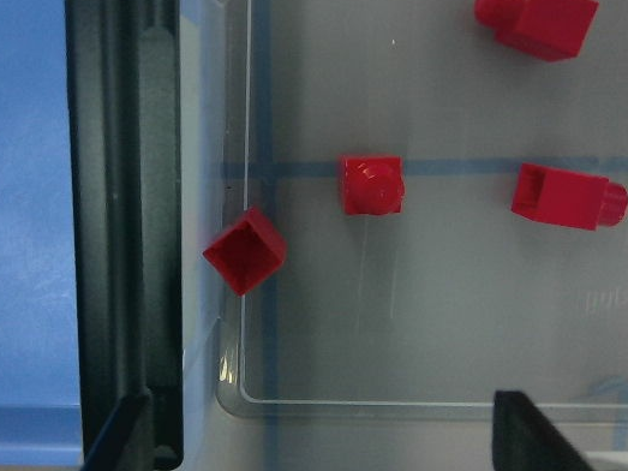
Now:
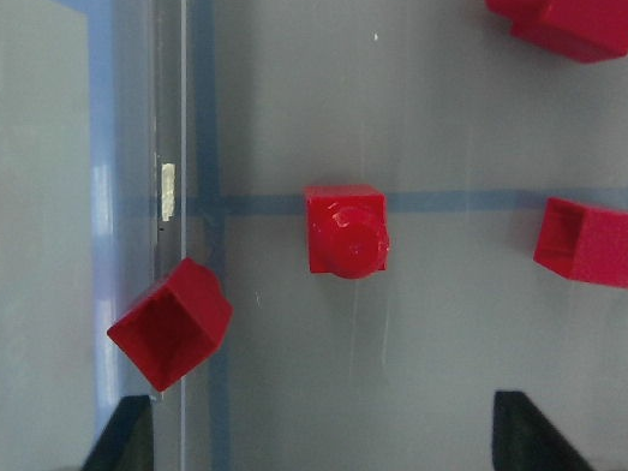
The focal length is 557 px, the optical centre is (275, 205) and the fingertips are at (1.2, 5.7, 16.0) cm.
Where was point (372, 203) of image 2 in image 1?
[392, 162]
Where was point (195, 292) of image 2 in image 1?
[262, 227]
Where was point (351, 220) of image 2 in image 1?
[377, 173]
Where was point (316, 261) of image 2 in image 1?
[350, 205]
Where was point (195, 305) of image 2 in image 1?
[264, 235]
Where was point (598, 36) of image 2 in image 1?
[556, 42]
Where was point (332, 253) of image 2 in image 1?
[363, 197]
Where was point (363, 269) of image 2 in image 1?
[386, 208]
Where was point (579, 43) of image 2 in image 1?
[543, 47]
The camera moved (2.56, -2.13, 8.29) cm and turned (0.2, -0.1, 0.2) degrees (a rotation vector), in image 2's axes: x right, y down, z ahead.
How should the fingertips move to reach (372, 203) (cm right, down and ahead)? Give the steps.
Match in image 1: (392, 162)
Lens distortion: small
Corrected for the turn = (392, 162) rotated by (-0.2, 0.1, -0.2) degrees = (393, 164)
Disparity in y = 164 - 203 = -39 px
Pixels from centre = 164 - 205 = -41 px
Depth = (focal length · move down - pixels from centre · move ahead) / disparity = (557 · (-2.13) - (-41) · 8.29) / (-39) = (-1186.41 - (-339.89)) / (-39) = -846.52 / (-39) = 21.7 cm
Right of the camera = (x - centre x) · depth / focal length = (372 - 275) · 21.7 / 557 = 3.8 cm
Down from the camera = (y - centre y) · depth / focal length = (203 - 205) · 21.7 / 557 = -0.1 cm
Offset = (right, down, depth) - fingertips = (3.8, -0.1, 21.7) - (1.2, 5.7, 16.0) = (2.6, -5.8, 5.7) cm
Between the fingers? no
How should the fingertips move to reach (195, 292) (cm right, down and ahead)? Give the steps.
Match in image 1: (262, 227)
Lens distortion: small
Corrected for the turn = (262, 227) rotated by (-0.2, 0.1, -0.2) degrees = (263, 229)
Disparity in x = 263 - 195 = 68 px
Pixels from centre = 263 - 275 = -12 px
Depth = (focal length · move right - pixels from centre · move ahead) / disparity = (557 · 2.56 - (-12) · 8.29) / 68 = (1425.92 - (-99.48)) / 68 = 1525.4 / 68 = 22.4 cm
Right of the camera = (x - centre x) · depth / focal length = (195 - 275) · 22.4 / 557 = -3.2 cm
Down from the camera = (y - centre y) · depth / focal length = (292 - 205) · 22.4 / 557 = 3.5 cm
Offset = (right, down, depth) - fingertips = (-3.2, 3.5, 22.4) - (1.2, 5.7, 16.0) = (-4.4, -2.2, 6.4) cm
Between the fingers? no
